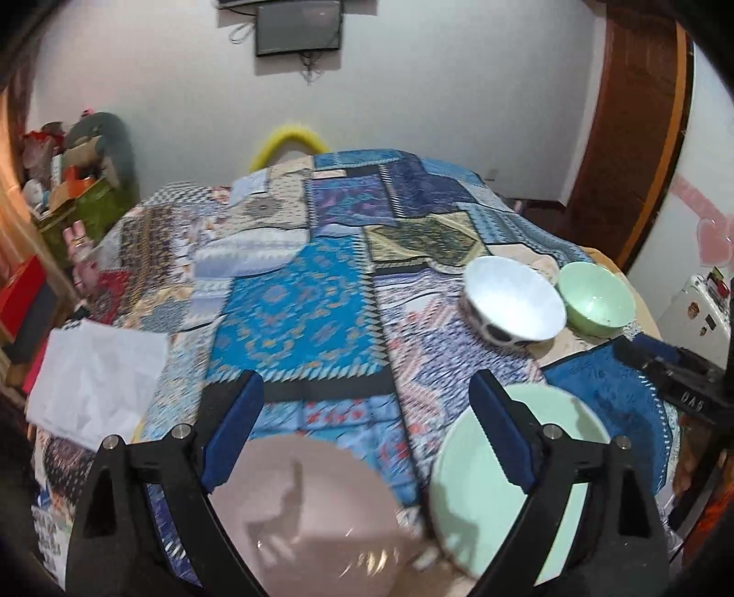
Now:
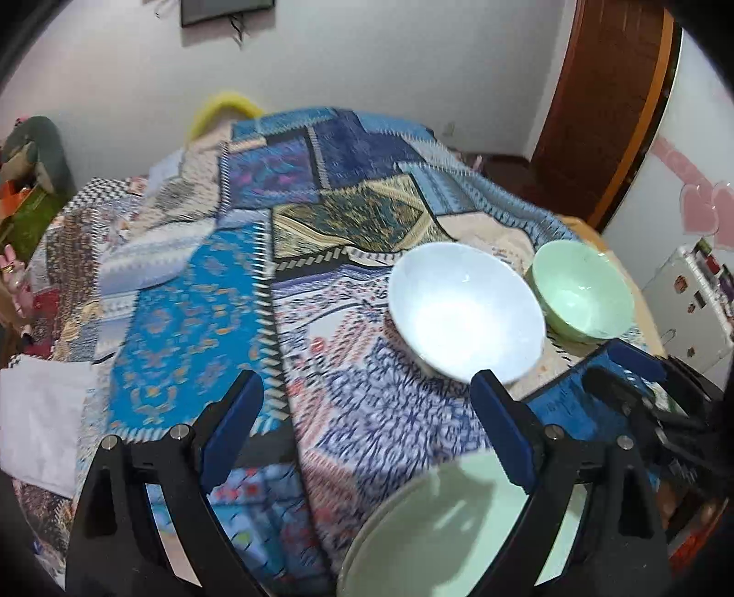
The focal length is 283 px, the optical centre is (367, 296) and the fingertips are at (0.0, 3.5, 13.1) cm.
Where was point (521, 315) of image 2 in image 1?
[551, 306]
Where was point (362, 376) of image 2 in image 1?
[445, 335]
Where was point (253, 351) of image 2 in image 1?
[359, 320]
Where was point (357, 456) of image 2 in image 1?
[442, 386]
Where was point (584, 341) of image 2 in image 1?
[597, 333]
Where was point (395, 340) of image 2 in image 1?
[465, 317]
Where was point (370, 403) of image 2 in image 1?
[451, 351]
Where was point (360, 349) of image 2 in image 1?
[442, 320]
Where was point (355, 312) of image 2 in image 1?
[437, 297]
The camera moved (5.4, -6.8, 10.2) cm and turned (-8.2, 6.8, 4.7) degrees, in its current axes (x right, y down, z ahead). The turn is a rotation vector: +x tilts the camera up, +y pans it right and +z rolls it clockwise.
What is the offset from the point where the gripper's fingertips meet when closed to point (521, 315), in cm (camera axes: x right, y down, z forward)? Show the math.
Same point in image 1: (551, 306)
Lens distortion: large, but it has little effect on this depth
With the camera's turn undone = (551, 306) rotated by (8.2, -6.8, -4.7) degrees = (506, 253)
Parallax in y = 253 − 315 = -62 px
Pixels from centre = 253 − 296 = -43 px
Depth = (focal length × move down − pixels from centre × move ahead) / parallax = (283 × (-6.8) − (-43) × 10.2) / (-62) = (-1924.4 − (-438.6)) / (-62) = -1485.8 / (-62) = 24.0 cm
Right of the camera ≈ 14.7 cm
Down from the camera ≈ 1.7 cm
Offset = (right, down, depth) − fingertips = (14.7, 1.7, 24.0) − (0.0, 3.5, 13.1) = (14.7, -1.8, 10.9) cm
Between the fingers? no
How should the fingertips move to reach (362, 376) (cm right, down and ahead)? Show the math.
Same point in image 1: (445, 335)
Lens distortion: small
With the camera's turn undone = (445, 335) rotated by (8.2, -6.8, -4.7) degrees = (411, 289)
Parallax in y = 289 − 376 = -87 px
Pixels from centre = 289 − 296 = -7 px
Depth = (focal length × move down − pixels from centre × move ahead) / parallax = (283 × (-6.8) − (-7) × 10.2) / (-87) = (-1924.4 − (-71.4)) / (-87) = -1853 / (-87) = 21.3 cm
Right of the camera = (x − centre x) × depth / focal length = (362 − 367) × 21.3 / 283 = -0.4 cm
Down from the camera = (y − centre y) × depth / focal length = (376 − 296) × 21.3 / 283 = 6.0 cm
Offset = (right, down, depth) − fingertips = (-0.4, 6.0, 21.3) − (0.0, 3.5, 13.1) = (-0.4, 2.5, 8.2) cm
Between the fingers? no
